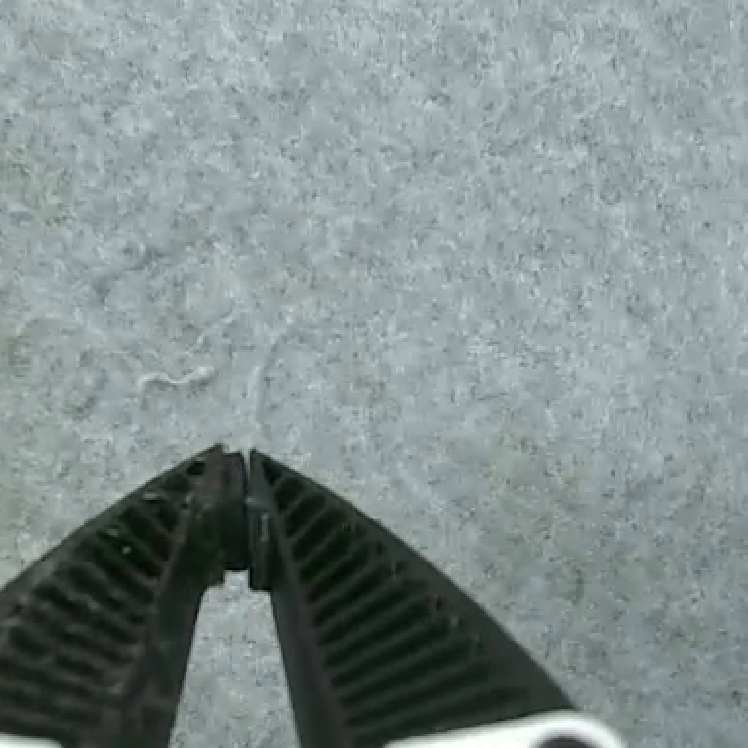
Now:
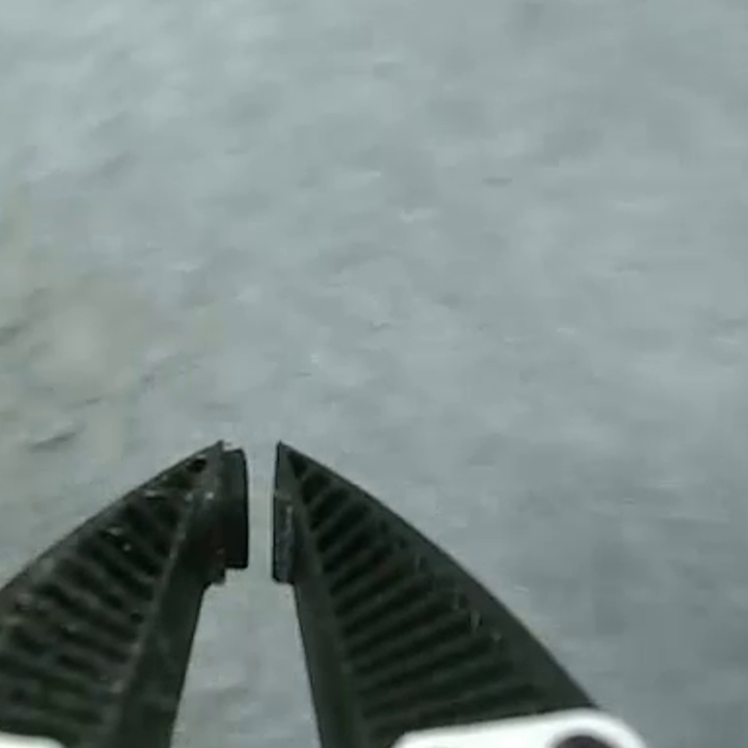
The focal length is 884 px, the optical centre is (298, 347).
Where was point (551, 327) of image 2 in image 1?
[747, 369]
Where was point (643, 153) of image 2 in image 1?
out of view
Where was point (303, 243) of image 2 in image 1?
[496, 219]
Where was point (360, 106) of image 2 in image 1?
[593, 71]
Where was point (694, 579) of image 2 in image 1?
out of view
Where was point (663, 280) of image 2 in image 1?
out of view
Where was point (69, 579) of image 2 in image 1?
on the gripper
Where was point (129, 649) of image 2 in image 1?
on the gripper
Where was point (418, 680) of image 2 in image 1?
on the gripper
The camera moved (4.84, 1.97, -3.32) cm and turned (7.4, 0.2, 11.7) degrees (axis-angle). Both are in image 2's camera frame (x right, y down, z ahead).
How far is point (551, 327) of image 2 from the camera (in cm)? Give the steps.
Match in image 1: (747, 369)
Lens distortion: small
Without the rotation = (747, 369) rotated by (-7.4, -0.2, -11.7) degrees = (752, 391)
Shift in x = 752 - 551 = 201 px
Pixels from centre = 752 - 298 = 454 px
Depth = (focal length · move right - pixels from centre · move ahead) / shift = (884 · 4.84 - 454 · (-3.32)) / 201 = (4278.56 - (-1507.28)) / 201 = 5785.84 / 201 = 28.8 cm
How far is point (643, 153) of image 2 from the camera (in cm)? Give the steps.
Match in image 1: out of view, so can't triangulate
Estimated depth ≈ 30.3 cm
